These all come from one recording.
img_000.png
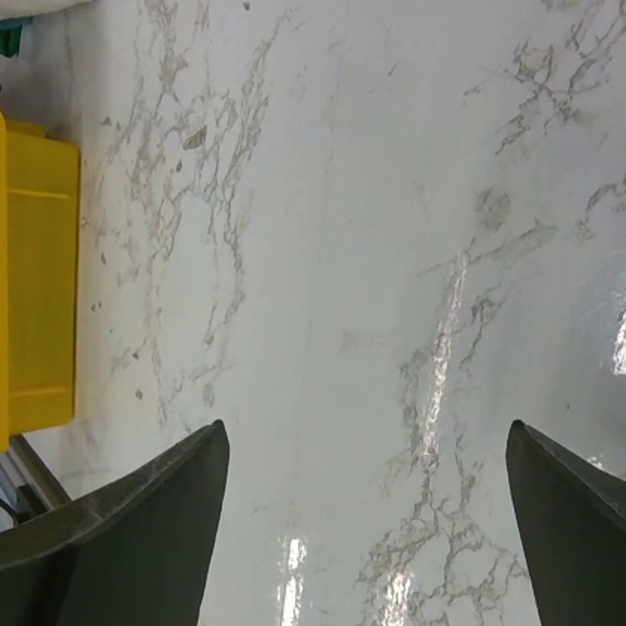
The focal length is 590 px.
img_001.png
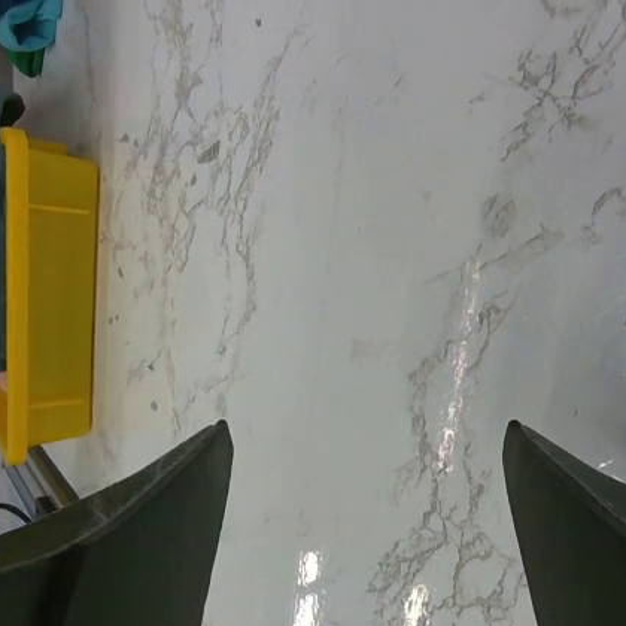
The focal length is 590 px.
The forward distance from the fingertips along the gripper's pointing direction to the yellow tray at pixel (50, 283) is 23.8 cm.
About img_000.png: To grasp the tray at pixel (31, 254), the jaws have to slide left.
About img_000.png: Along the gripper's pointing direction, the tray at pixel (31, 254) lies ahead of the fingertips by 24.6 cm.
